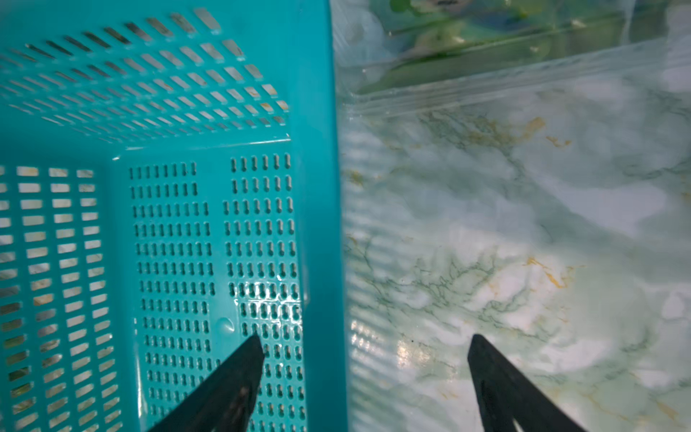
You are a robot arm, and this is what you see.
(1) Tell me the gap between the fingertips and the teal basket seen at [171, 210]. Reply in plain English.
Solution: The gap is 7.5 inches.
